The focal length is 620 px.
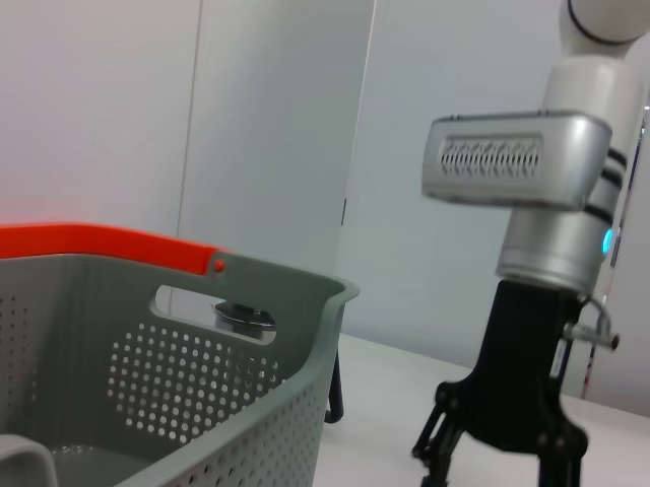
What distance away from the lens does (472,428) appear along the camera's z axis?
1.350ft

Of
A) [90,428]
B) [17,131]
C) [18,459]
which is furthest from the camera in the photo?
[90,428]

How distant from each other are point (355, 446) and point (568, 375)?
0.421m

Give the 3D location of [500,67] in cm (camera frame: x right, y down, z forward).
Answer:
(25.5, -25.4, 87.6)

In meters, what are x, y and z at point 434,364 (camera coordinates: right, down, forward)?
(0.160, 0.163, 0.860)

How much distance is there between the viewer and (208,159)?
647 mm

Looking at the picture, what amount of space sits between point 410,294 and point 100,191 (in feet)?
1.779

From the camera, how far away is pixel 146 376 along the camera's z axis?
49.2 centimetres

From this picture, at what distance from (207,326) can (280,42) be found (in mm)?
393

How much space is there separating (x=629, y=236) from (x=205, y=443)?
753 millimetres

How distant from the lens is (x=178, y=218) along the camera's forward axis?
621 millimetres

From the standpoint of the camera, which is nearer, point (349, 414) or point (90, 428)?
point (90, 428)

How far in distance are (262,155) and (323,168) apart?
16.6 centimetres

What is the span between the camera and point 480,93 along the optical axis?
88.7 centimetres

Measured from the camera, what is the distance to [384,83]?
0.934 m

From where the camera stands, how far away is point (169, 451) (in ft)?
1.605

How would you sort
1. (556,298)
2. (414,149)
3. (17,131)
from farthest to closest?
1. (414,149)
2. (17,131)
3. (556,298)

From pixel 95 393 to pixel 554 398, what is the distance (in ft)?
1.131

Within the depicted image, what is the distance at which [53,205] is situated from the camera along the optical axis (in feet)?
1.584

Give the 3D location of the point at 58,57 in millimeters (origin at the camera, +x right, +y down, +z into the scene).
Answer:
(-193, -141, 464)

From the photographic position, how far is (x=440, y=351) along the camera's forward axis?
93.0 cm

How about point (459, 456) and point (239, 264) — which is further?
point (459, 456)

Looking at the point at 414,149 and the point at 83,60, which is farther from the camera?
the point at 414,149
